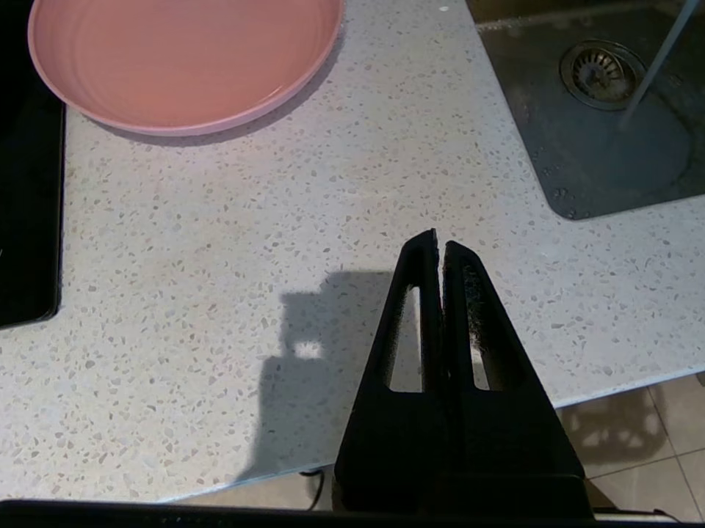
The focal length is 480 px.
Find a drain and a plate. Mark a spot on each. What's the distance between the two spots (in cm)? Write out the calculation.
Drain: at (597, 67), depth ~ 64.2 cm
Plate: at (182, 61), depth ~ 33.6 cm
Gap across the image ~ 44.6 cm
Depth gap = 64.2 - 33.6 = 30.6 cm
Total distance = sqrt(gap across the image**2 + depth gap**2) = sqrt(44.6**2 + 30.6**2) = 54.1 cm
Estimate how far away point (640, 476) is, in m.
0.973
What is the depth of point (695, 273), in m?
0.289
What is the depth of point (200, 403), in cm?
25.5
